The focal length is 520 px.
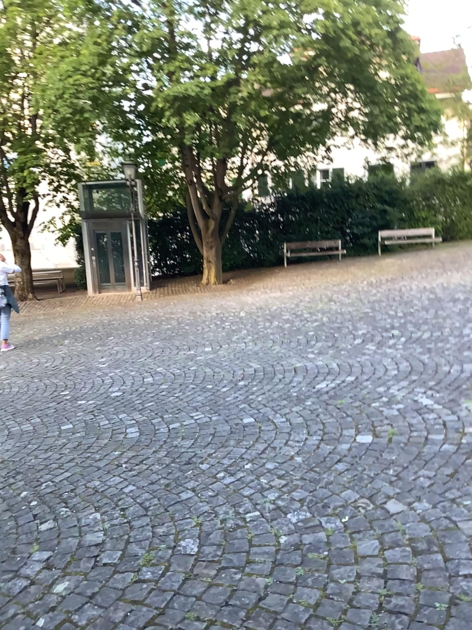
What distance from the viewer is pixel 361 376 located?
4320mm

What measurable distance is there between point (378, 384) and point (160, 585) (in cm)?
252

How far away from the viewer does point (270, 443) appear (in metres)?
3.26

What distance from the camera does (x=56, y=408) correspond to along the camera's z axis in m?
4.44

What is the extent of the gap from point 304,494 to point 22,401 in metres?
3.13

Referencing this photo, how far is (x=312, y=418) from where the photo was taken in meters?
3.57

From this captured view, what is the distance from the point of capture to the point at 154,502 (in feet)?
8.88

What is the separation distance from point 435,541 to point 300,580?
0.59 metres

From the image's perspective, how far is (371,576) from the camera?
1.98m

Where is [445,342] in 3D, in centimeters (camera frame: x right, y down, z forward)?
(199, 32, 494)

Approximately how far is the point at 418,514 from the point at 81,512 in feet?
5.43

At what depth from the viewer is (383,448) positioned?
299 centimetres

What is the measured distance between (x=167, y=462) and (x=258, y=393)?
1.23 metres

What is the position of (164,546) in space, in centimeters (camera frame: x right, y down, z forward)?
(-31, 106, 232)

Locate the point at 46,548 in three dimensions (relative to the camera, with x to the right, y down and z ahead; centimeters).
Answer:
(-87, 111, 242)

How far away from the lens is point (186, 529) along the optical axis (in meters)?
2.43

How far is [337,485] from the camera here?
2654mm
